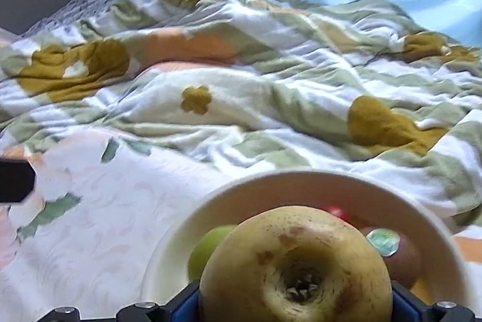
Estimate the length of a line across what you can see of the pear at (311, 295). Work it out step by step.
Actual size ~ 5.9 cm
Opposite edges: (200, 299), (391, 293)
Size in the image = sqrt((391 - 200)**2 + (299 - 293)**2) = 191 px
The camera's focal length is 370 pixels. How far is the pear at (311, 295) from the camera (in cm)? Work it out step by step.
Distance from the camera = focal length * actual size / size in the image = 370 * 5.9 / 191 = 11.4 cm
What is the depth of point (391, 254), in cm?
19.9
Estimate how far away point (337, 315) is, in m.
0.100
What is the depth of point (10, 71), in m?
0.685
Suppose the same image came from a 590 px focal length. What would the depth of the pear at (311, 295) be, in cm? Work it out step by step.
Distance from the camera = focal length * actual size / size in the image = 590 * 5.9 / 191 = 18.2 cm
